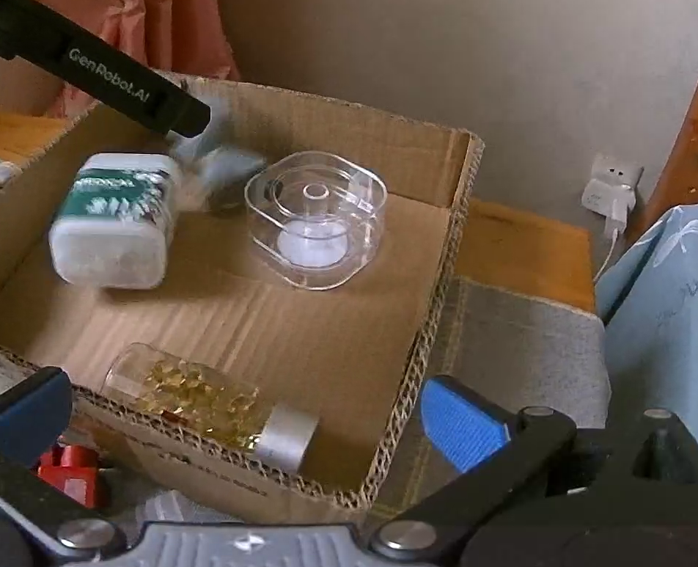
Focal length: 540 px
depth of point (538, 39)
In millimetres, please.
729 mm
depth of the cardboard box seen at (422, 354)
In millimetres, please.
215 mm
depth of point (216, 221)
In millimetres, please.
347 mm
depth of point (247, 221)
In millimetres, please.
349 mm
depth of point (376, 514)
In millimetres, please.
243 mm
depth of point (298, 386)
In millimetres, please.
270 mm
